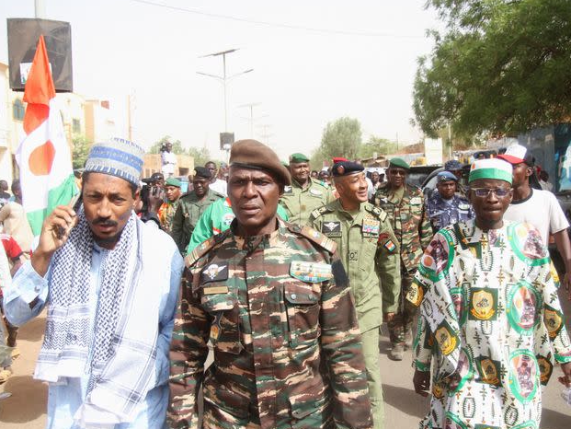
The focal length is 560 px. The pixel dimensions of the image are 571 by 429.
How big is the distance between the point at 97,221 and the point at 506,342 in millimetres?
1951

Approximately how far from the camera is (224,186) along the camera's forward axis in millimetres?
10189

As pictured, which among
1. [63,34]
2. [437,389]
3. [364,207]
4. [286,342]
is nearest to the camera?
[286,342]

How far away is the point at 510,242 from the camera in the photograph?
9.10 ft

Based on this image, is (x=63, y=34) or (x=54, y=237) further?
(x=63, y=34)

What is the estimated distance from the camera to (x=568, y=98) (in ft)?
44.1

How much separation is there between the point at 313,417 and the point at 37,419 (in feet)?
12.1

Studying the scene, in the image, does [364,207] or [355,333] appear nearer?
[355,333]

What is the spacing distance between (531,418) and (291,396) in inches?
52.9

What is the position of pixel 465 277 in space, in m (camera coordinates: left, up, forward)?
(-0.90, -0.32, 2.76)

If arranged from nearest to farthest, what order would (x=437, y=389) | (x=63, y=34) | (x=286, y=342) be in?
(x=286, y=342) → (x=437, y=389) → (x=63, y=34)

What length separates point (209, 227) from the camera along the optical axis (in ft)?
16.5

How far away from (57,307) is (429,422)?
6.26 feet

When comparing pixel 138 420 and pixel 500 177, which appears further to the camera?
pixel 500 177

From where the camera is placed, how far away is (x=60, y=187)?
3961 mm

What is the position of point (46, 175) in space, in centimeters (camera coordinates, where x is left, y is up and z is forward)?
(168, 27, 399)

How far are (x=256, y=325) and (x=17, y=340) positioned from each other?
20.3 ft

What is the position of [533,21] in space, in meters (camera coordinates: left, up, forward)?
(-5.91, 4.59, 13.14)

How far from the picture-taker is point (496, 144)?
2412 cm

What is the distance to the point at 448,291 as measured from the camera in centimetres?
280

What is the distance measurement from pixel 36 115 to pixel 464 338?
326 cm

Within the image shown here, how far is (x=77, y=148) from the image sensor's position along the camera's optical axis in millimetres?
41130

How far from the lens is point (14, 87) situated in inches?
222
